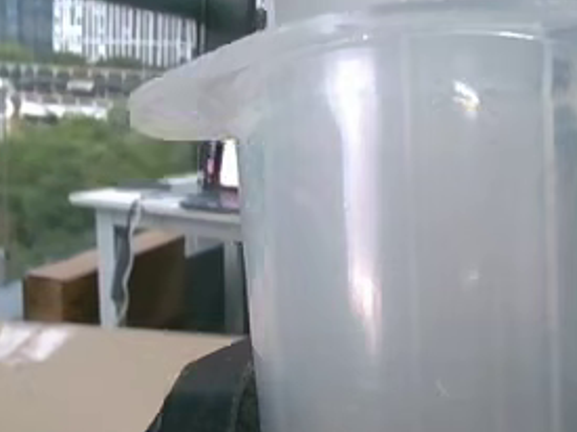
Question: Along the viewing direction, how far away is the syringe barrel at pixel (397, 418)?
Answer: about 7.5cm

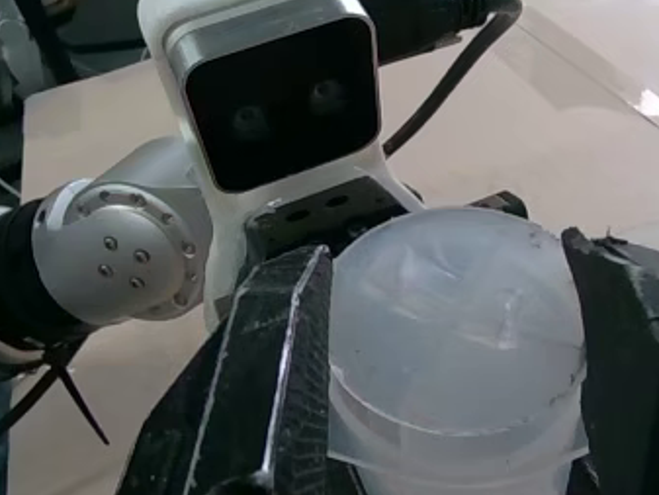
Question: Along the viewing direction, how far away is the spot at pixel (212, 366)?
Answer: about 7.2cm

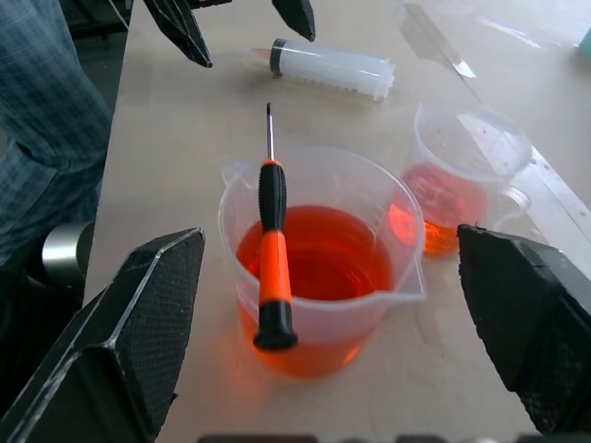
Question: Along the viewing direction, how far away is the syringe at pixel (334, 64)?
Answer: about 38.4cm

